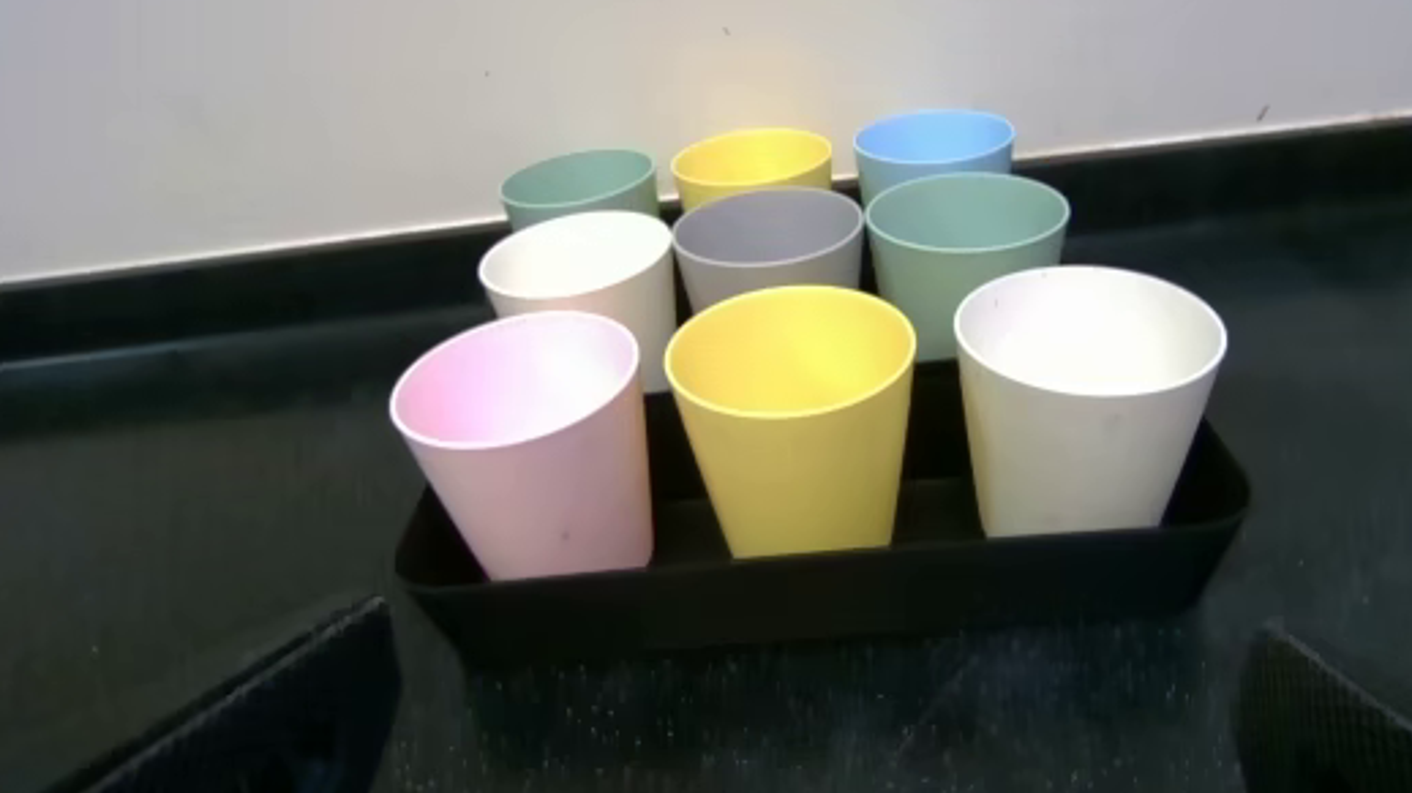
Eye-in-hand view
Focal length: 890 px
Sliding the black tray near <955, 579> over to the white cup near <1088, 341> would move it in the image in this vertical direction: up.
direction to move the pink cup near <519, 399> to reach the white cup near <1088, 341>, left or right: right
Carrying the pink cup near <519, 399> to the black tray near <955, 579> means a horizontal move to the right in the frame.
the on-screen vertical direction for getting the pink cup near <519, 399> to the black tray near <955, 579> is down
